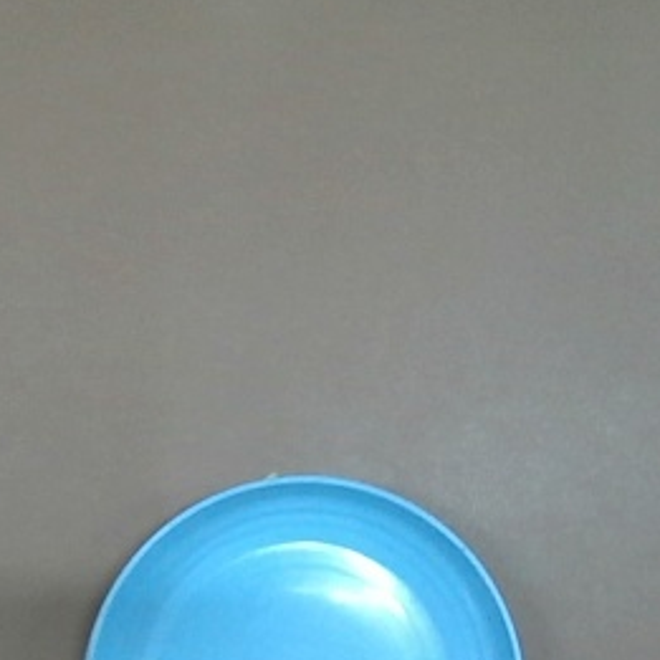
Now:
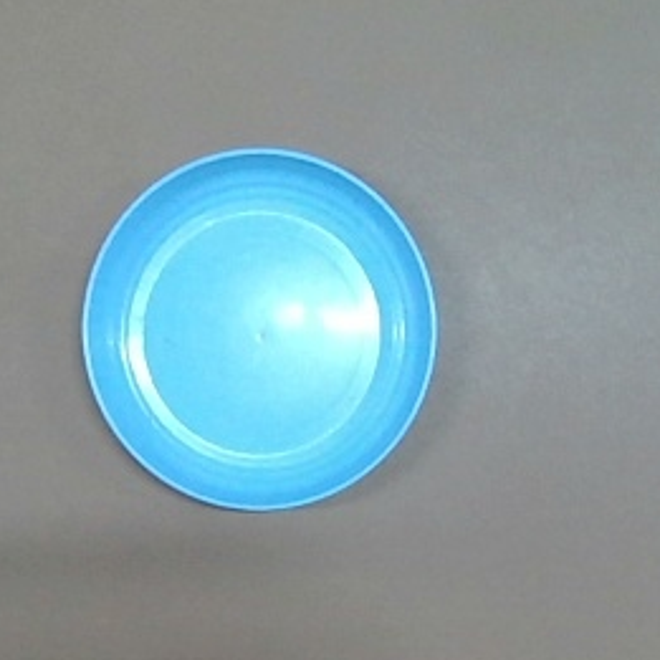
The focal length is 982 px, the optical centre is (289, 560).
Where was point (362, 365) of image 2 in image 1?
out of view
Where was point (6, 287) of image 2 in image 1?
out of view
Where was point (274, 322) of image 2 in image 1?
out of view
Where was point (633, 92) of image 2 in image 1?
out of view
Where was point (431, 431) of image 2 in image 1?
out of view
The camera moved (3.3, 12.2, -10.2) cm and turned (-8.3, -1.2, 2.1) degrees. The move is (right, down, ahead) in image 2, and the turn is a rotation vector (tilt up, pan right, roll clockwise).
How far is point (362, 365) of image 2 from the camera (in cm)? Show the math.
Match in image 1: out of view, so can't triangulate
Depth ≈ 55.7 cm
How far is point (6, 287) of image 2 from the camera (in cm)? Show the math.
Match in image 1: out of view, so can't triangulate
Depth ≈ 56.6 cm
